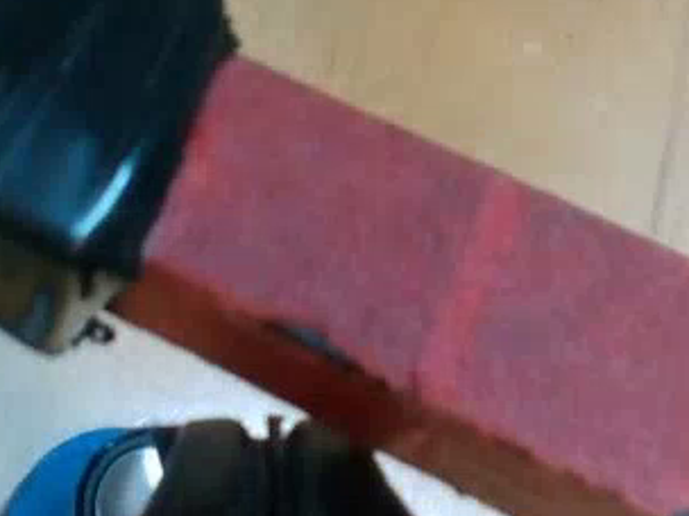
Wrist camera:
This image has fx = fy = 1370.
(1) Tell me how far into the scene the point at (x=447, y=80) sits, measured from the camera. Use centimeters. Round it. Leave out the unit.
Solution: 33
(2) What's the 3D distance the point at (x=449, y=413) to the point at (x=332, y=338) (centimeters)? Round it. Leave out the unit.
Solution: 1
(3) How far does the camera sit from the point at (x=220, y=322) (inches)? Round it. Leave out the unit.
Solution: 4
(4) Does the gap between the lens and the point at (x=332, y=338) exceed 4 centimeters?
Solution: yes
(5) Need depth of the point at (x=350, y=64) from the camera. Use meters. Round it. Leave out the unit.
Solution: 0.33
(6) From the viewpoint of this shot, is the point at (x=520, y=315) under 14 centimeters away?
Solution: yes
